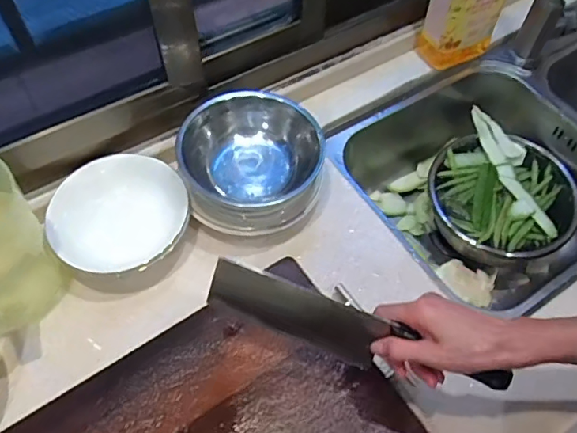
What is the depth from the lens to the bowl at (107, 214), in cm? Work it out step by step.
Edge pixels: (45, 215), (189, 215)
Real span parallel to the image plane ≈ 19.0 cm
Span in the image = 189 − 45 = 144 px
Focal length ≈ 520 px
Depth = focal length × real span / span in the image = 520 × 19.0 / 144 = 68.6 cm
